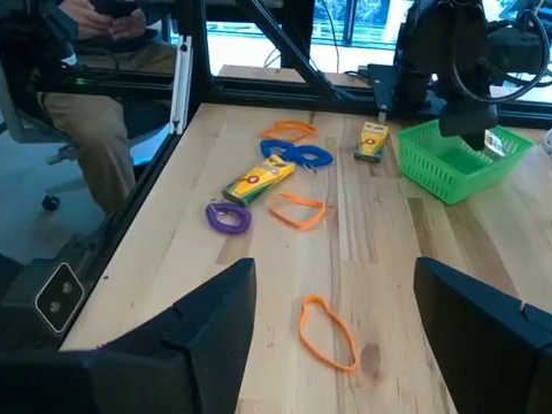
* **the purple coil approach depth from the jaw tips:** 0.30 meters.
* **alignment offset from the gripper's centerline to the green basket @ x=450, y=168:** Right 0.15 meters, then down 0.06 meters.
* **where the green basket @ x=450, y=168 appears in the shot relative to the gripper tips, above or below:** Above.
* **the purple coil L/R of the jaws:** Left.
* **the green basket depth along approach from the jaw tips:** 0.33 meters.
